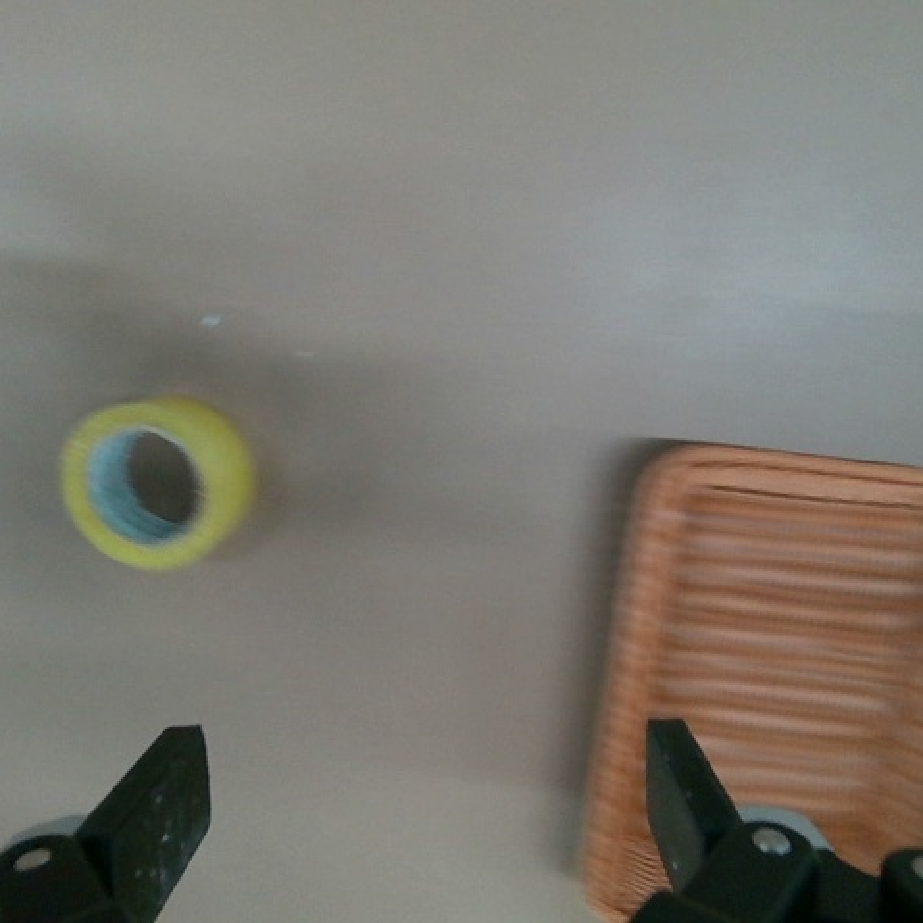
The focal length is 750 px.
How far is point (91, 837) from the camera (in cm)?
11.3
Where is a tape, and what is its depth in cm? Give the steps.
Position in the image: (112, 518)
Opposite edges: (158, 399), (158, 570)
Span in pixels = 570 - 399 = 171 px
Physical span ~ 11.1 cm
Depth = focal length * physical span / span in pixels = 750 * 11.1 / 171 = 48.7 cm
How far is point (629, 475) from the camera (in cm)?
50.4
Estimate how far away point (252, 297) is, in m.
0.492
